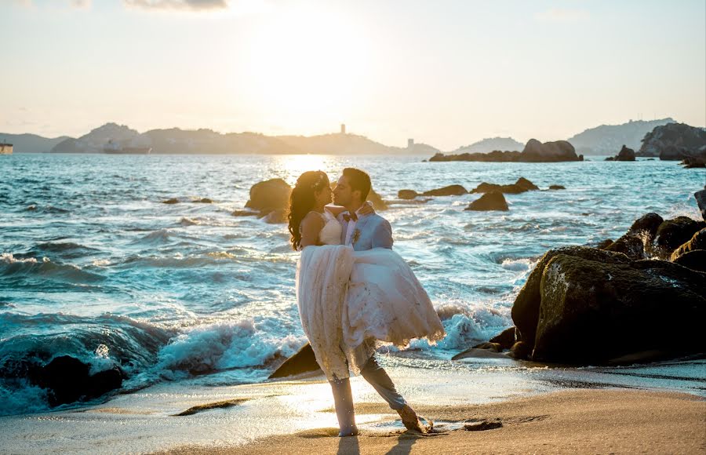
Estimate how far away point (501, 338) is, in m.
9.039
